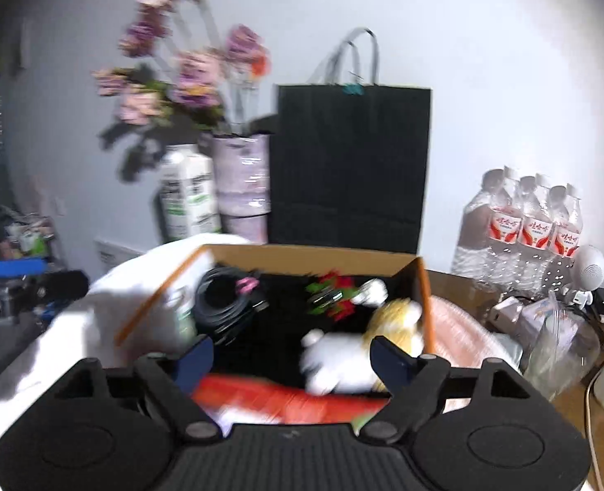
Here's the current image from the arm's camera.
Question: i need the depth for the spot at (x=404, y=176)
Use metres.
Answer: 0.413

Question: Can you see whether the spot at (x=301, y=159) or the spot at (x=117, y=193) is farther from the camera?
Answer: spot at (x=117, y=193)

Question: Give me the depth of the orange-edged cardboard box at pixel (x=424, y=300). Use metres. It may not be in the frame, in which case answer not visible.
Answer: 0.310

